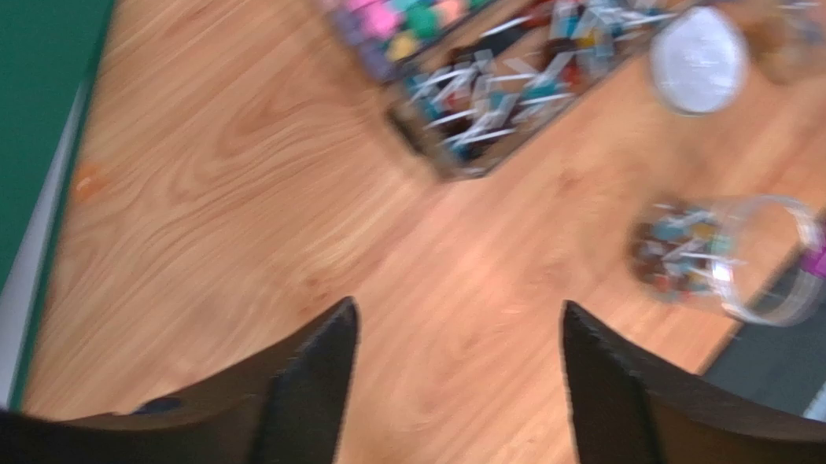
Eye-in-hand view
Is the green book left or right of the gripper, and by how much? [inches]
Answer:
left by 8.6
What's the forward offset of the green book from the fingertips along the tool axis? [inches] Leave out the unit.
Answer:
7.0
